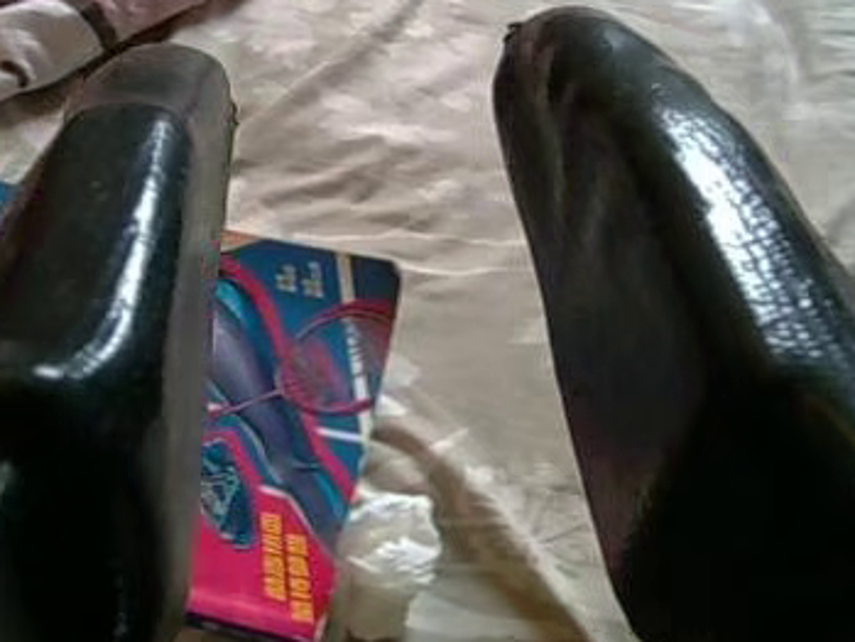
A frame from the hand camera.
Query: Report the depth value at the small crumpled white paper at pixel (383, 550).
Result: 31.0 cm
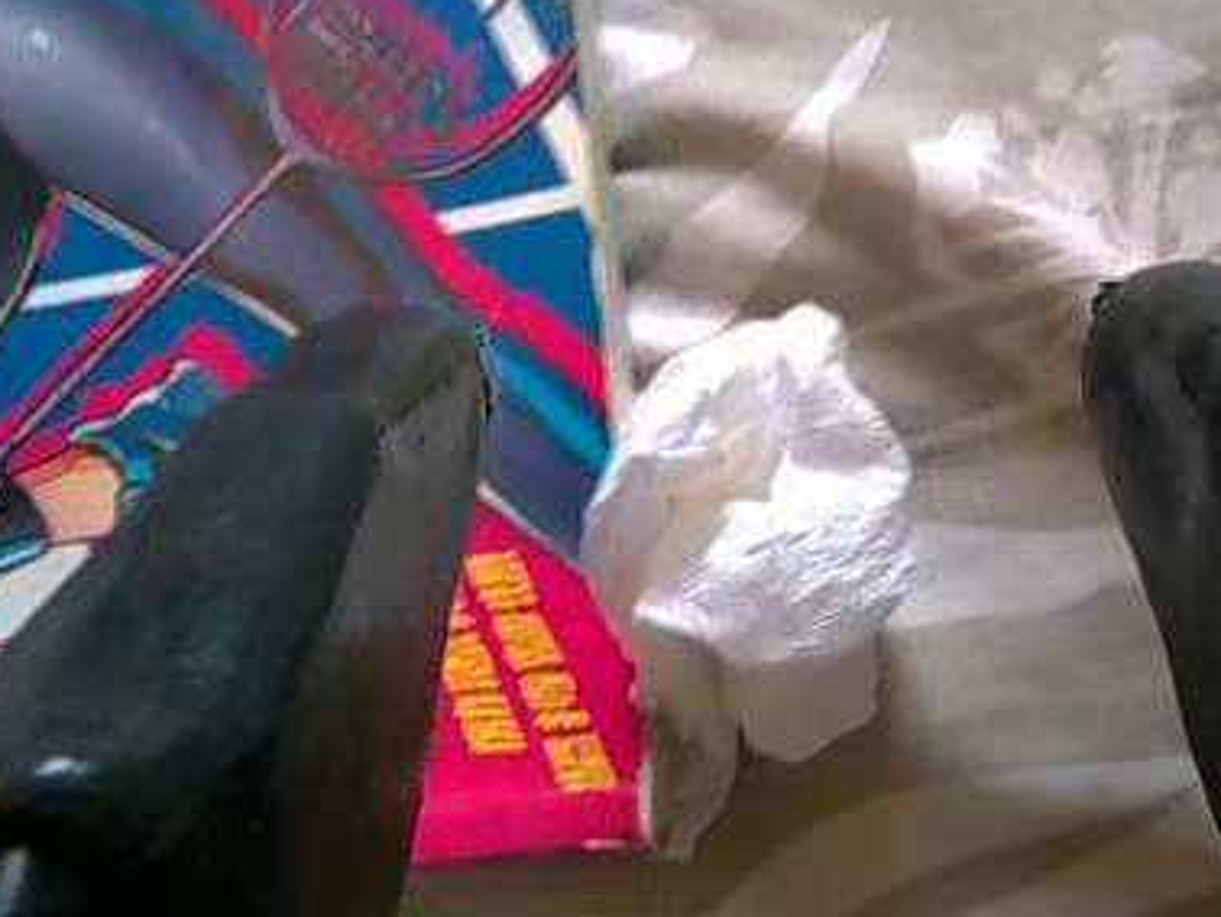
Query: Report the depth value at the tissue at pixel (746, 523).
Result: 12.7 cm
